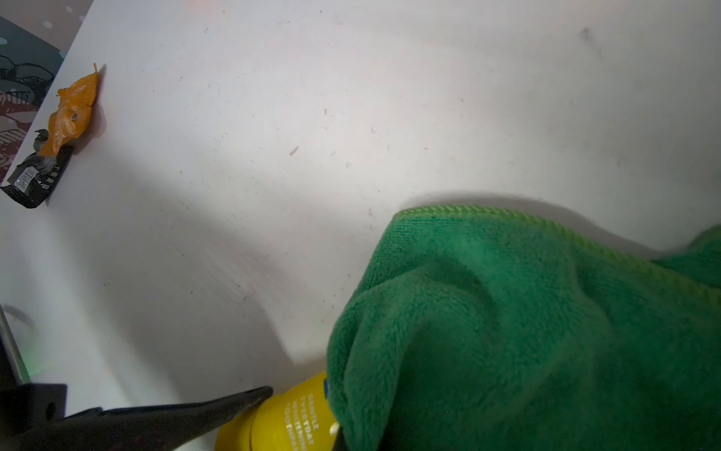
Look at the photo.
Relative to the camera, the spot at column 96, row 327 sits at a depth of 20.3 centimetres.
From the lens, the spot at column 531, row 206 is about 10.7 centimetres away.
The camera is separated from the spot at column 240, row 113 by 18.2 centimetres.
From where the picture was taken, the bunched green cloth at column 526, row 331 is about 8.3 centimetres away.
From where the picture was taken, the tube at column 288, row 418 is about 10.3 centimetres away.
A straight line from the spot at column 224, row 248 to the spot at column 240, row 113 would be 9.1 centimetres long.
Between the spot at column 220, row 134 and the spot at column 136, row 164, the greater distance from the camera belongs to the spot at column 136, row 164.
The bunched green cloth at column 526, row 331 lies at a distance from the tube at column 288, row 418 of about 9.6 centimetres.
